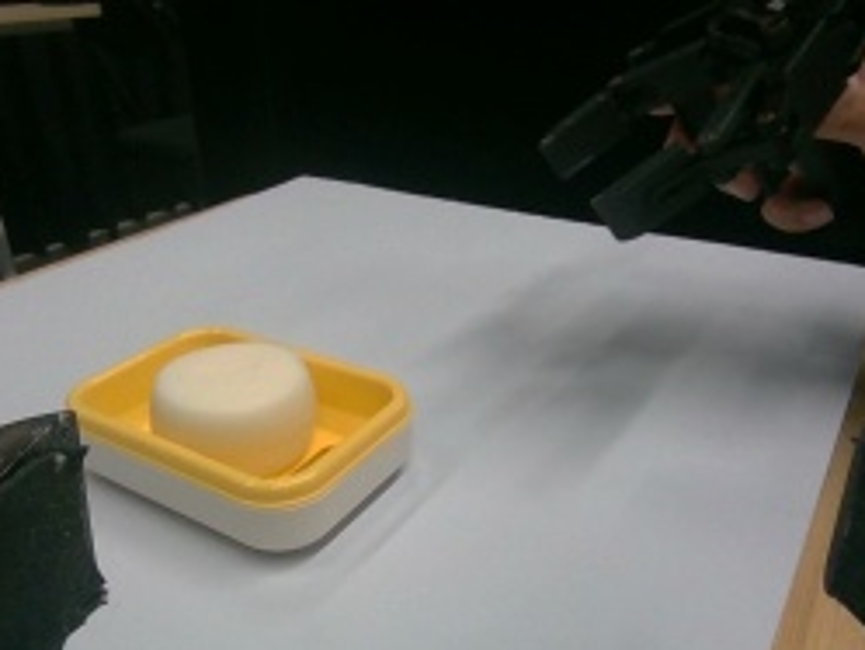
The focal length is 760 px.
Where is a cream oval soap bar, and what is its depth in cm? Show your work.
Pixel: (234, 397)
Opposite edges: (151, 408), (314, 408)
Span in the image = 314 - 151 = 163 px
Real span ≈ 6.3 cm
Depth = focal length * real span / span in the image = 760 * 6.3 / 163 = 29.4 cm
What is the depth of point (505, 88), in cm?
82.4
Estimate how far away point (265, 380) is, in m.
0.302
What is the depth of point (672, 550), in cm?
28.1
